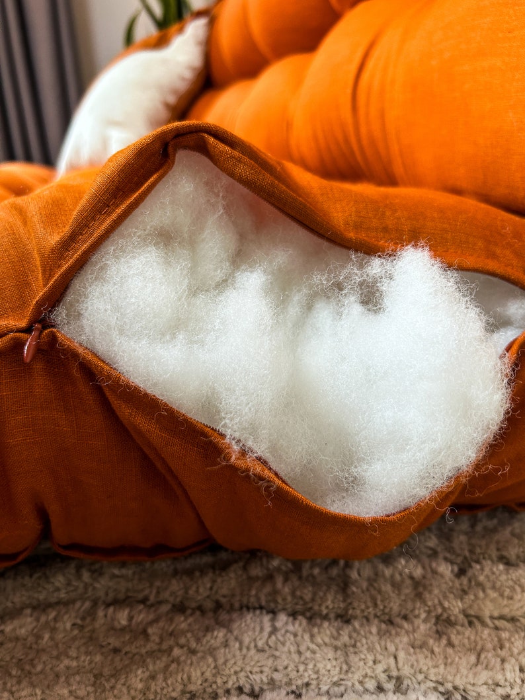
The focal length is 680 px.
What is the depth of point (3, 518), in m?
0.371
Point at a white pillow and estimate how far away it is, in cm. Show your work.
Position in the image: (133, 98)
Opposite edges: (57, 168), (207, 30)
Size in the image = sqrt((207 - 57)^2 + (168 - 30)^2) = 204 px
Physical size: about 27.0 cm
Depth = focal length * physical size / size in the image = 680 * 27.0 / 204 = 90.0 cm
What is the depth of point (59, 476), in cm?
36.3
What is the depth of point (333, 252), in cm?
37.1
